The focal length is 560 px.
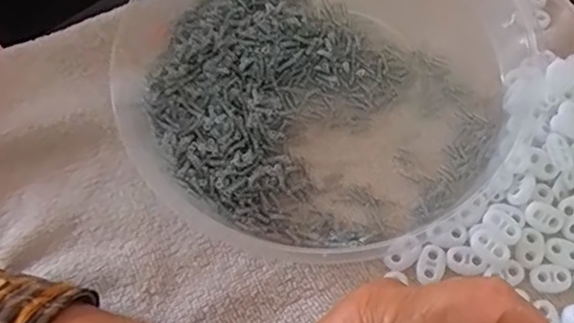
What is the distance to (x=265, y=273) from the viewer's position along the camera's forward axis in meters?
0.303

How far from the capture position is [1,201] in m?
0.341

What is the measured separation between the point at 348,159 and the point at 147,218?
11.7 cm

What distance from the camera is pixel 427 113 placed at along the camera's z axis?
1.088ft

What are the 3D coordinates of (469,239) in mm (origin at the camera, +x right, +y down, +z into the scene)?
(100, 42, 293)

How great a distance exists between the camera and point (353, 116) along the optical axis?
1.102 feet

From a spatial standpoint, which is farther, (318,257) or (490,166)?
(490,166)

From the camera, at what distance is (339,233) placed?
0.995ft

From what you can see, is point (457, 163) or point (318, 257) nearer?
point (318, 257)

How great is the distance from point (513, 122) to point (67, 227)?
10.16 inches

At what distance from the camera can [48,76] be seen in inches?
14.51

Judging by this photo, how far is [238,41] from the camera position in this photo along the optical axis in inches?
13.72

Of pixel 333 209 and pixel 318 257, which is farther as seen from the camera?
pixel 333 209

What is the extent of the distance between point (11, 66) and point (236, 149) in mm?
149

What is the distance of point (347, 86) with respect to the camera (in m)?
0.341

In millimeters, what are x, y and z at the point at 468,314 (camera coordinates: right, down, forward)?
(61, 51, 179)

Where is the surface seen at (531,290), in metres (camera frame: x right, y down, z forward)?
(0.130, 0.069, 0.281)

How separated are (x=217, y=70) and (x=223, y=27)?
0.099 ft

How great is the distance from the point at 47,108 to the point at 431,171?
225mm

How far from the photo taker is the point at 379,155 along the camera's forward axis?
1.076 feet
